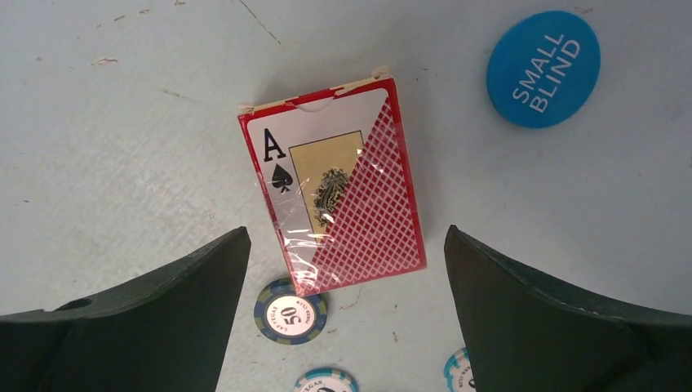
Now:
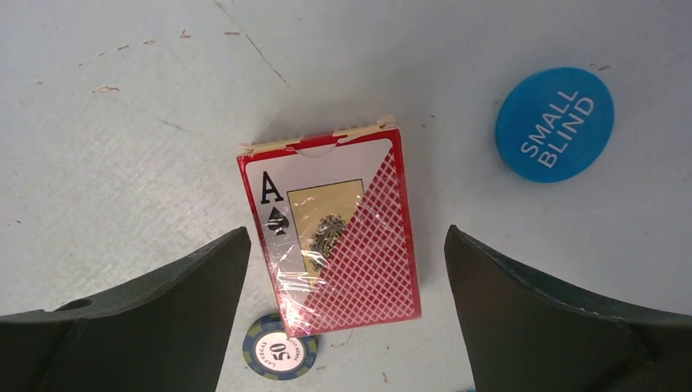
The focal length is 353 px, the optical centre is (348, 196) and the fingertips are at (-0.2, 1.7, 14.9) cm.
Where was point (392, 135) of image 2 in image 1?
[387, 84]
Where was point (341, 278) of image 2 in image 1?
[346, 232]
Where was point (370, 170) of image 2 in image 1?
[368, 121]
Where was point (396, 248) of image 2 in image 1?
[398, 198]
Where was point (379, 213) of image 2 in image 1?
[379, 164]
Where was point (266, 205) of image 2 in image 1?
[269, 162]
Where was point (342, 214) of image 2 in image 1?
[344, 167]
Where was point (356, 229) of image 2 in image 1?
[358, 182]
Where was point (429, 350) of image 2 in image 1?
[437, 305]
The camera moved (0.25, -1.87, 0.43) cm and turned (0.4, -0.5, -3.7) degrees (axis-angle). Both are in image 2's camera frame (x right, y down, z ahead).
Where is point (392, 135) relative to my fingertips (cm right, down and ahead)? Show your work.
Match in image 1: (387, 84)
Lens distortion: small
Without the rotation = (387, 84) rotated by (-0.4, 0.5, 3.7) degrees = (397, 89)
Shift in y = 89 - 135 = -46 px
Pixels from centre = 89 - 196 = -107 px
Depth = (focal length · move down - pixels from centre · move ahead) / shift = (353 · (-1.87) - (-107) · 0.43) / (-46) = (-660.11 - (-46.01)) / (-46) = -614.1 / (-46) = 13.3 cm
Right of the camera = (x - centre x) · depth / focal length = (392 - 348) · 13.3 / 353 = 1.7 cm
Down from the camera = (y - centre y) · depth / focal length = (135 - 196) · 13.3 / 353 = -2.3 cm
From the fingertips = (right, down, depth) - fingertips = (1.7, -2.3, 13.3) - (-0.2, 1.7, 14.9) = (1.9, -4.0, -1.6) cm
Between the fingers? no
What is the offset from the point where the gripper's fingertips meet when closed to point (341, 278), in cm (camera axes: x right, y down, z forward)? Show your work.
Match in image 1: (346, 232)
Lens distortion: small
Without the rotation = (346, 232) rotated by (-0.4, 0.5, 3.7) degrees = (347, 234)
Shift in y = 234 - 278 = -44 px
Pixels from centre = 234 - 196 = 38 px
Depth = (focal length · move down - pixels from centre · move ahead) / shift = (353 · (-1.87) - 38 · 0.43) / (-44) = (-660.11 - 16.34) / (-44) = -676.45 / (-44) = 15.4 cm
Right of the camera = (x - centre x) · depth / focal length = (341 - 348) · 15.4 / 353 = -0.3 cm
Down from the camera = (y - centre y) · depth / focal length = (278 - 196) · 15.4 / 353 = 3.6 cm
From the fingertips = (right, down, depth) - fingertips = (-0.3, 3.6, 15.4) - (-0.2, 1.7, 14.9) = (-0.1, 1.9, 0.5) cm
Between the fingers? maybe
